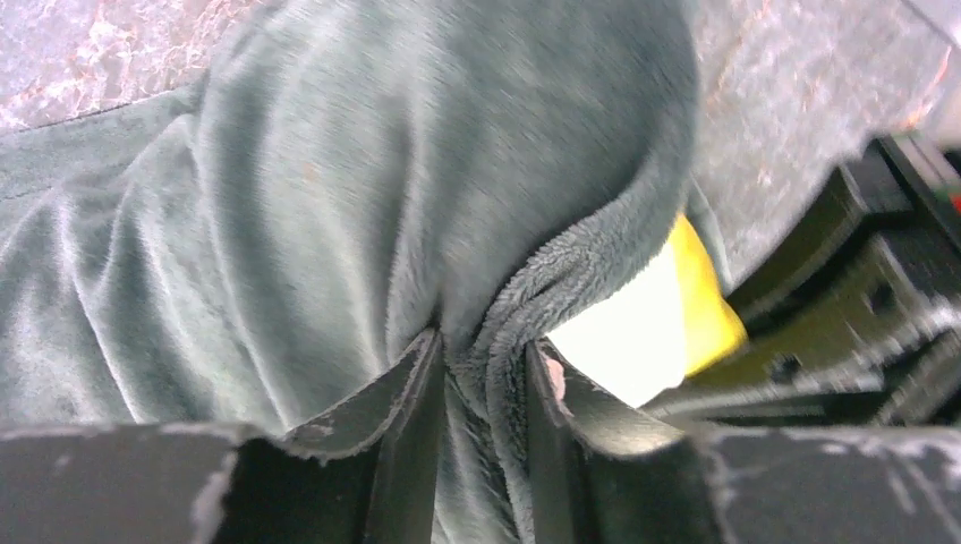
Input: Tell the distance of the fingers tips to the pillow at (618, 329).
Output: Roughly 1.6 in.
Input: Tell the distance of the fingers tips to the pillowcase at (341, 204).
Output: Roughly 2.3 in.
